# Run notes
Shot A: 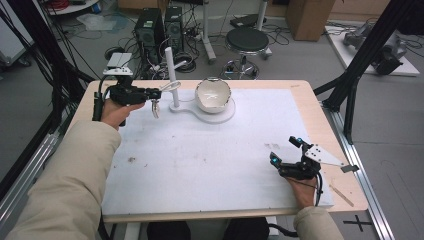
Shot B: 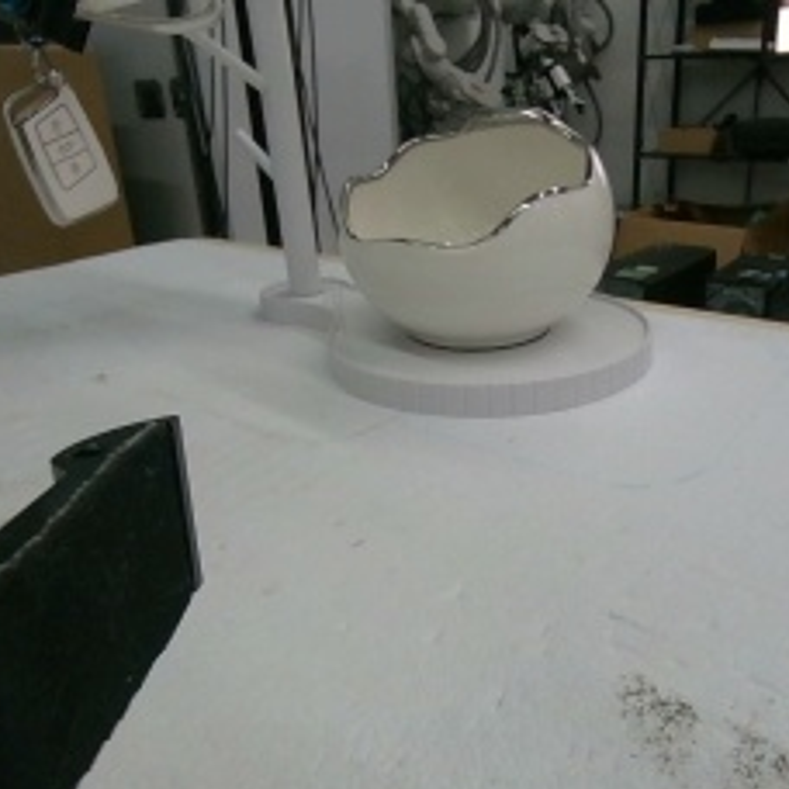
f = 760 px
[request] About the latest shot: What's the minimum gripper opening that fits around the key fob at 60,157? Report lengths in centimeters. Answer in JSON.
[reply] {"estimate_cm": 3}
